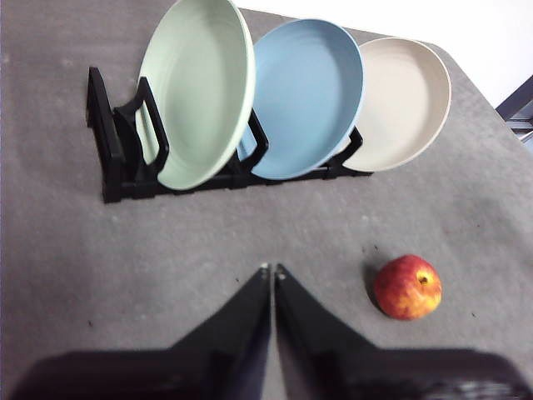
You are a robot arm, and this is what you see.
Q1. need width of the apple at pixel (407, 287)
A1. around 8.0 centimetres

